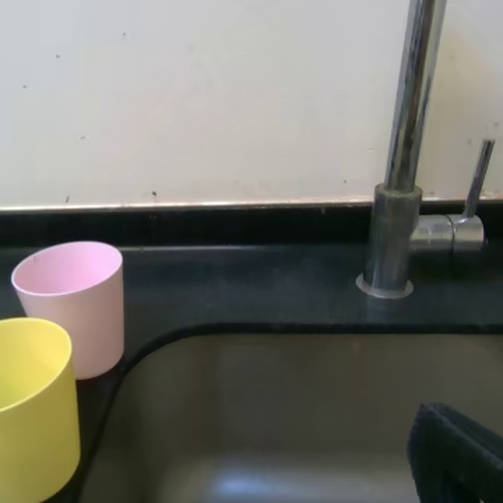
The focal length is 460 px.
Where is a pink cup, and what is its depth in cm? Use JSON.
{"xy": [67, 277], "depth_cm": 33.9}
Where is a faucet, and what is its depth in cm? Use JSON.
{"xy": [405, 231], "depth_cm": 37.6}
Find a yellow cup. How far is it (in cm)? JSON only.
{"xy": [9, 358], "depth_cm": 27.2}
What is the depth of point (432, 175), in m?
0.472
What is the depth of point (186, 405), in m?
0.400
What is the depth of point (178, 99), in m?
0.457
